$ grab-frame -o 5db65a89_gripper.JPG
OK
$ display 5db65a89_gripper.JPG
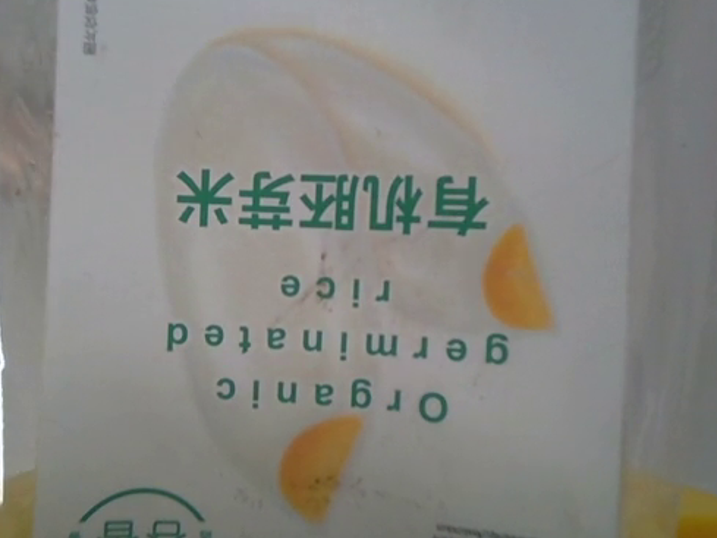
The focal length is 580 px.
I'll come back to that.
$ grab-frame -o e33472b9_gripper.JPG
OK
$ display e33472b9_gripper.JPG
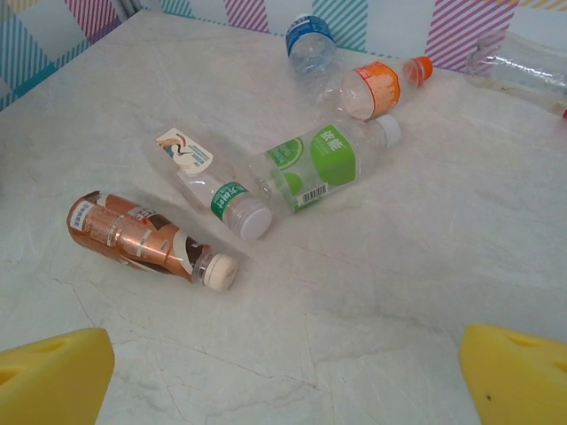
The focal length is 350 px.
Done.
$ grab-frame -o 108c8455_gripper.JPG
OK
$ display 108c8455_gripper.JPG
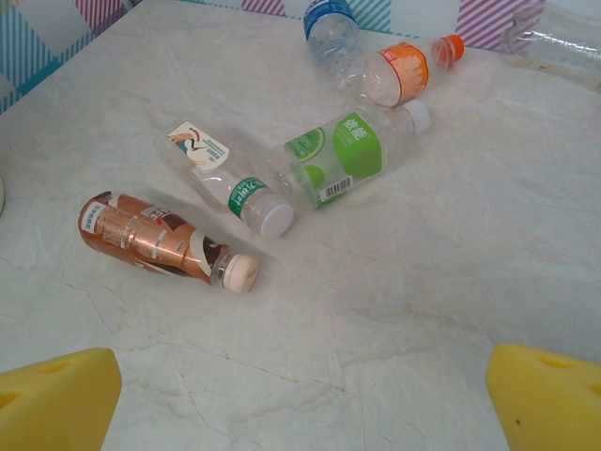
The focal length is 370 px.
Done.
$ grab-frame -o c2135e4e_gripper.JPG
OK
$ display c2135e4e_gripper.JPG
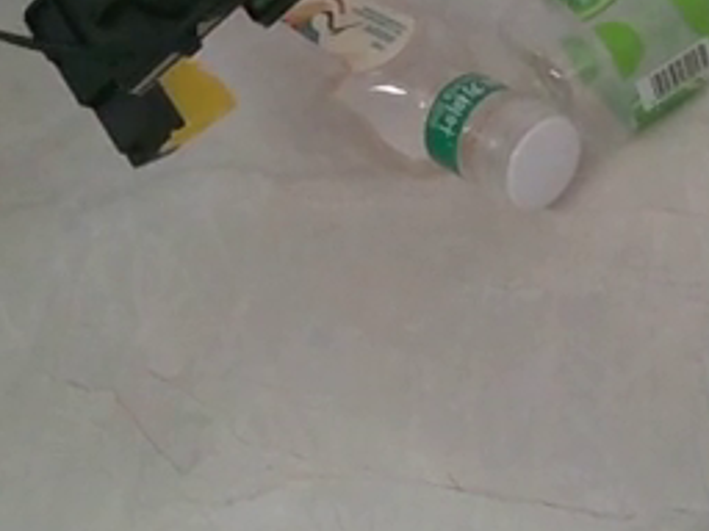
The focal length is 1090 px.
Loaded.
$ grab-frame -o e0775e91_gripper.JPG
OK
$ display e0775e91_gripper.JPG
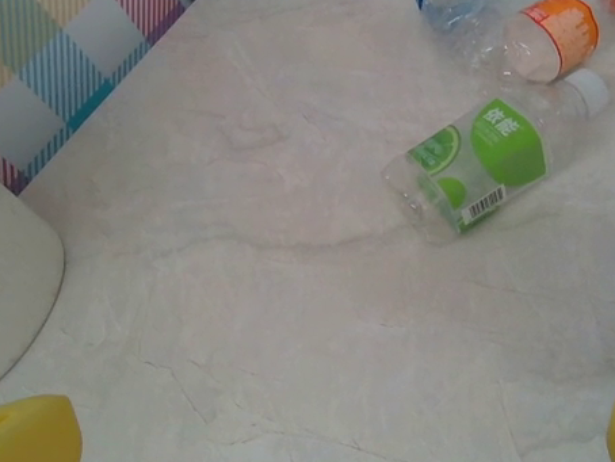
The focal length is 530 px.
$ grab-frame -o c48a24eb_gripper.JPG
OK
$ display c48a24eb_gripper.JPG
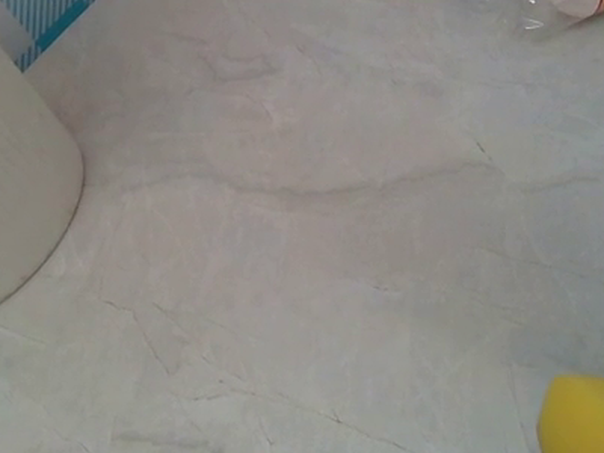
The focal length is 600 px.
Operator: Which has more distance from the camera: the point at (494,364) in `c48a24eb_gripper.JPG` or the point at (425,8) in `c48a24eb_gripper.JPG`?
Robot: the point at (425,8) in `c48a24eb_gripper.JPG`
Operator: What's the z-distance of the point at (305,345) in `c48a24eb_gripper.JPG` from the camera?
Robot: approx. 0.358 m
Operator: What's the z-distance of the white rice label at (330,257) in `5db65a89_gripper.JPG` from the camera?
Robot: approx. 0.062 m
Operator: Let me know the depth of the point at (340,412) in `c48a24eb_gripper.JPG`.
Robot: approx. 0.330 m
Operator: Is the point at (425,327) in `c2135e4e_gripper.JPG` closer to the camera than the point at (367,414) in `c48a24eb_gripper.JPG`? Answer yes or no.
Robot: no
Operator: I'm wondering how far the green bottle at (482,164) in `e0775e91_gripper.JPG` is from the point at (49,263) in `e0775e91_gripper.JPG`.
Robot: approx. 0.406 m
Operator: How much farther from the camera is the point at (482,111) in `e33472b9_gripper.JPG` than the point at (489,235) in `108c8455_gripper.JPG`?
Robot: 0.090 m
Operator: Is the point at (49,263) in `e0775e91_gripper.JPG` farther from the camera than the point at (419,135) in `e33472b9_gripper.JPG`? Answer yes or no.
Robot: yes
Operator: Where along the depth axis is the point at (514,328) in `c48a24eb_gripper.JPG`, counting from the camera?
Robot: approx. 0.327 m
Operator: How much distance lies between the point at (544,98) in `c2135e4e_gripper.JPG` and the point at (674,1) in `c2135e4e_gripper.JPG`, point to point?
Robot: approx. 0.060 m
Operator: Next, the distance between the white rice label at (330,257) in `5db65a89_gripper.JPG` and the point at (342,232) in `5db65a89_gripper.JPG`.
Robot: approx. 0.003 m
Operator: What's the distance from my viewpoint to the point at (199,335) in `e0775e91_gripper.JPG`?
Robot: approx. 0.420 m
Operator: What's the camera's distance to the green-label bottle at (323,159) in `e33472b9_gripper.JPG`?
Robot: approx. 0.328 m
